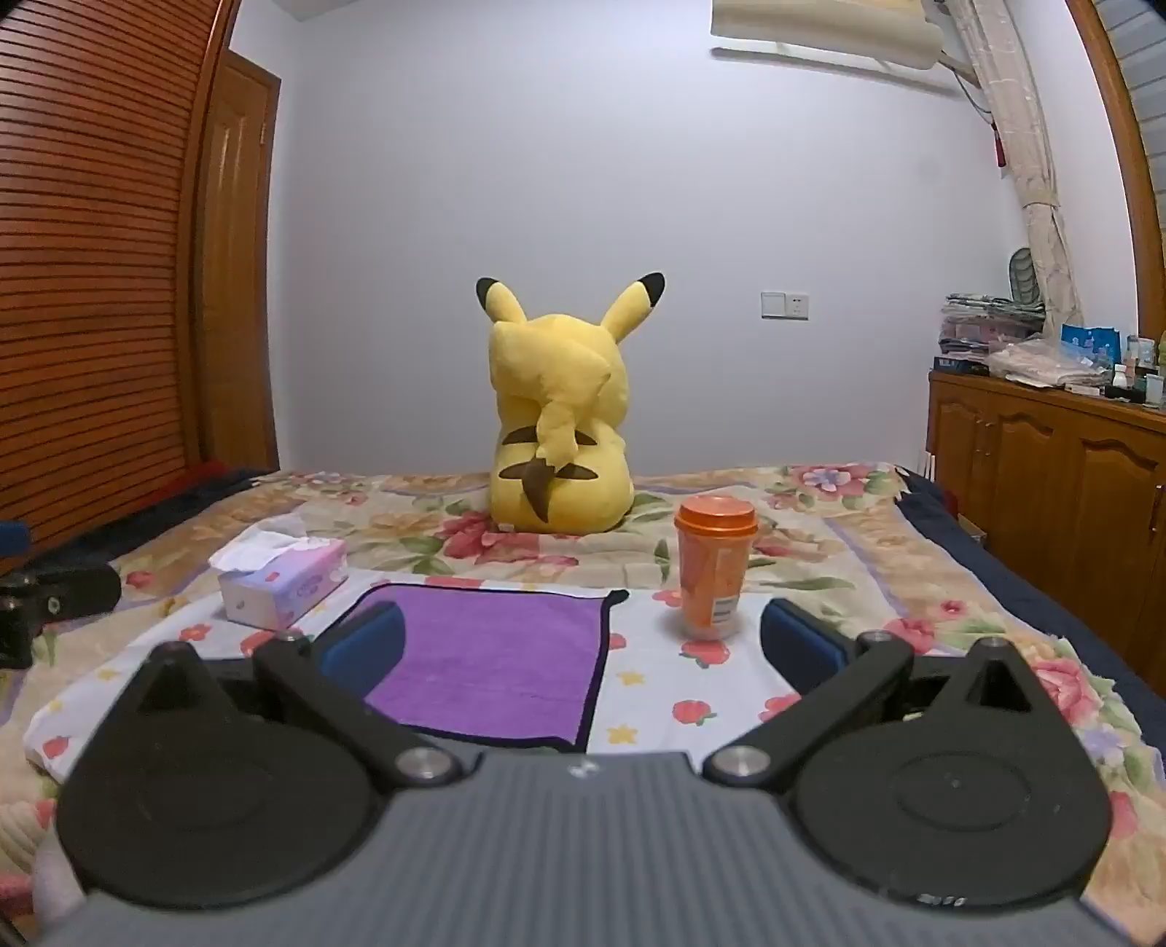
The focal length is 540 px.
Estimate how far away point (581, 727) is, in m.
0.390
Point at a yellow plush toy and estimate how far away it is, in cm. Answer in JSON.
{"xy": [556, 369], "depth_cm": 80.1}
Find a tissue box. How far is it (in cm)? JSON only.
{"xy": [269, 596], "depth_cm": 49.3}
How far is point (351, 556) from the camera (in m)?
0.780
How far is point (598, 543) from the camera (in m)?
0.821
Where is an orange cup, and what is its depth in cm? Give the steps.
Position in the image: (718, 527)
Opposite edges: (680, 567), (746, 567)
Span in the image = 746 − 680 = 66 px
Real span ≈ 6.5 cm
Distance from the camera = focal length × real span / span in the image = 540 × 6.5 / 66 = 53.2 cm
